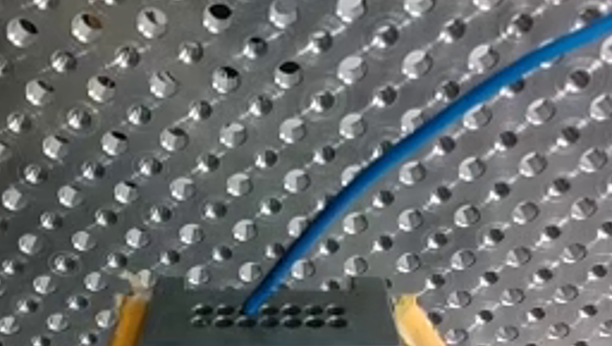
Q1. does pixel column 369, row 36 exceed 90 mm in distance from the camera
Reply YES or NO.
A1. YES.

Q2. does pixel column 101, row 63 exceed 500 mm in distance from the camera
Reply YES or NO.
A2. NO.

Q3. does pixel column 206, row 282 exceed 200 mm in distance from the camera
Reply YES or NO.
A3. YES.

